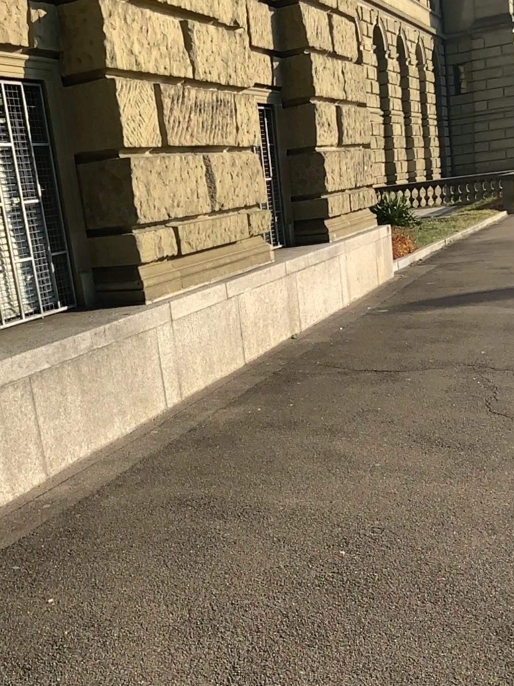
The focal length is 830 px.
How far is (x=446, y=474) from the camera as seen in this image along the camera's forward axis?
401cm

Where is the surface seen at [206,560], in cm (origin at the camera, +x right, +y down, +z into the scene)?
(-21, 88, 331)

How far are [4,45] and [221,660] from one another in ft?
13.0

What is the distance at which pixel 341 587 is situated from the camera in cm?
301

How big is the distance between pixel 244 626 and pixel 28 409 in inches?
77.3

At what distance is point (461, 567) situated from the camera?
10.1ft

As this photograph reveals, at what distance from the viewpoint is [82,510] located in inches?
154

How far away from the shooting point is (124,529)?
12.0 ft

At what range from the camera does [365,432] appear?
15.6ft

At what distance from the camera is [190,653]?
2.64 meters

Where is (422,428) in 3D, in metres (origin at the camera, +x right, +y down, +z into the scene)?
(0.94, 0.49, 4.73)

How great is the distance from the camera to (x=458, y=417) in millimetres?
4860

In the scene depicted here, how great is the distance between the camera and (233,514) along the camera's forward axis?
12.4 feet

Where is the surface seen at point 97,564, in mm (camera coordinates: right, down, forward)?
(-652, 907, 3330)
